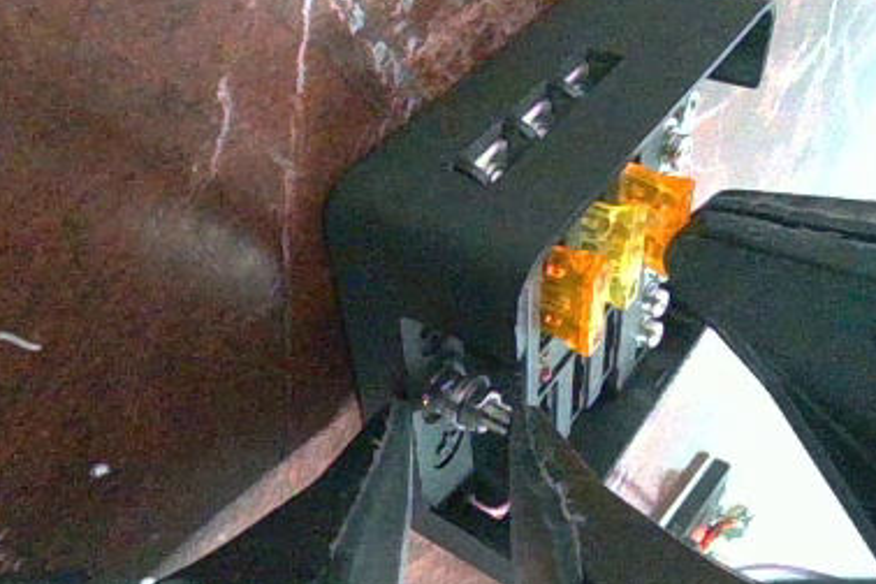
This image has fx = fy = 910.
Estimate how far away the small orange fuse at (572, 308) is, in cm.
14.7
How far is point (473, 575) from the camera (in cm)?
24.2
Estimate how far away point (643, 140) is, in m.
0.127
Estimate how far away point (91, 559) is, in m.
0.112
